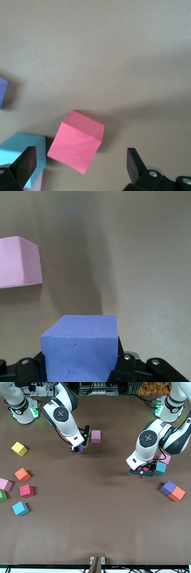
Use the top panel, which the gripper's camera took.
The straight-line distance between the gripper tips and the red cube at x=76, y=141 is 4.5 cm.
